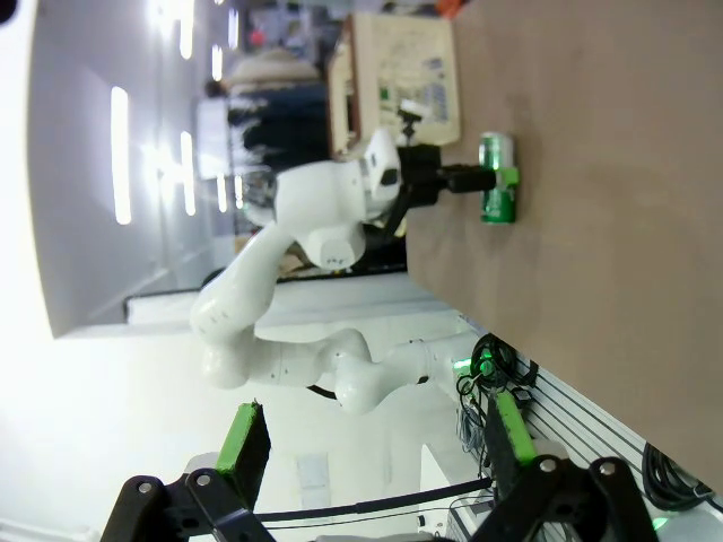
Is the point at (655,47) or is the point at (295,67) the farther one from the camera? the point at (295,67)
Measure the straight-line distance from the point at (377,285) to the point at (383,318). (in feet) 0.8 ft
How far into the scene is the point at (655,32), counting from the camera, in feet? 0.9 ft
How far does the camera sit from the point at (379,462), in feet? 5.8 ft
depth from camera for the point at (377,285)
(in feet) 6.1 ft
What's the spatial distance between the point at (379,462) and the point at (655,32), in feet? 6.1 ft
